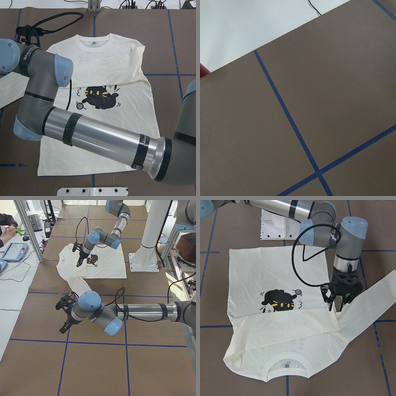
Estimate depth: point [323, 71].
Approx. 509 mm

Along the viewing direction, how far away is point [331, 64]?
Approx. 514 mm

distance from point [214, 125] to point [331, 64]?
Approx. 346 mm

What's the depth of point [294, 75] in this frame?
Approx. 522 mm

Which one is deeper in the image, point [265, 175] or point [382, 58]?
Point [382, 58]

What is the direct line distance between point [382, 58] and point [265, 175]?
Approx. 406 mm

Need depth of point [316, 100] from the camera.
Approx. 477 mm

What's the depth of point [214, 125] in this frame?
Approx. 506 mm

